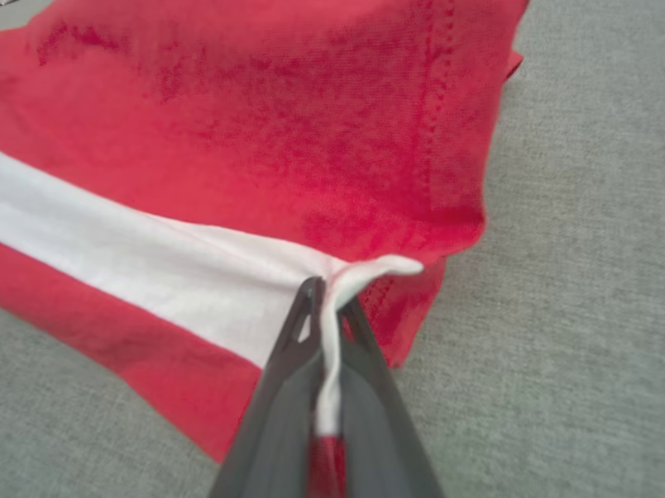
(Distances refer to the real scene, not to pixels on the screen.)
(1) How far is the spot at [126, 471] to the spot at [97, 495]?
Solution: ~0.4 inches.
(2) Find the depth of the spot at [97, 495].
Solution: ~4.0 inches.
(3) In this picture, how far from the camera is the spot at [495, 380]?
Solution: ~4.0 inches.
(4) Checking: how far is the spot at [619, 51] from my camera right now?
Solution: ~6.7 inches.
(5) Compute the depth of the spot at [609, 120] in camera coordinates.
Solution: ~5.8 inches.
